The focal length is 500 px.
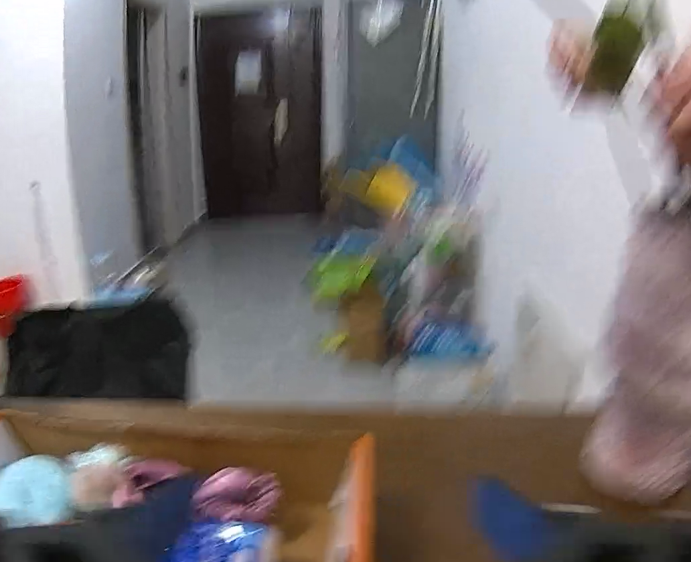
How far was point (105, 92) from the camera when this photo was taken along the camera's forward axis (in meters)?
2.722

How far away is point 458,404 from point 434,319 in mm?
582

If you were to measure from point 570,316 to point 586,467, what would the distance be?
70.7cm

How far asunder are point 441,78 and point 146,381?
2238mm

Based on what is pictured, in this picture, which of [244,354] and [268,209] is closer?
[244,354]

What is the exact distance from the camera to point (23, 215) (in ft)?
7.903

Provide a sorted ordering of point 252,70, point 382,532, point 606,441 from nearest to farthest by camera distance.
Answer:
point 382,532
point 606,441
point 252,70

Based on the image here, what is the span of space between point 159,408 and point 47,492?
0.599 ft

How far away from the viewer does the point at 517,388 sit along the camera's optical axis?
1340mm

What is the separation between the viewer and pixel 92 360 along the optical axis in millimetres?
1074

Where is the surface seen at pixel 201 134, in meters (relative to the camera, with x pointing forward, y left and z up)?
(4.439, 1.328, 1.408)

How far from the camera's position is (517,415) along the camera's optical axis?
1.577ft

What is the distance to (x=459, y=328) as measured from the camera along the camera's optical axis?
6.162 feet

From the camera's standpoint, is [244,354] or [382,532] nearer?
[382,532]

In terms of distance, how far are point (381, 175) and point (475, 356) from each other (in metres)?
1.247

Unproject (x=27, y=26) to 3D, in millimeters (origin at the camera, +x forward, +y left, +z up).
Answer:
(2071, 1699, 1489)

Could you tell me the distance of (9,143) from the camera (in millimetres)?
2270

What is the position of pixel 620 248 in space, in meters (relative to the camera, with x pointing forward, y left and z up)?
(0.821, -0.503, 0.077)

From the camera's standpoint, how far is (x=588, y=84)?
33.1 centimetres

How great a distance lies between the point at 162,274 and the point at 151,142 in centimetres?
114.7

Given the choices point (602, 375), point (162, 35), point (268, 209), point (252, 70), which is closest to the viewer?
point (602, 375)

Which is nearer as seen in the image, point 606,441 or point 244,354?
point 606,441

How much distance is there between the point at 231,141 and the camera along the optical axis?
4471 mm
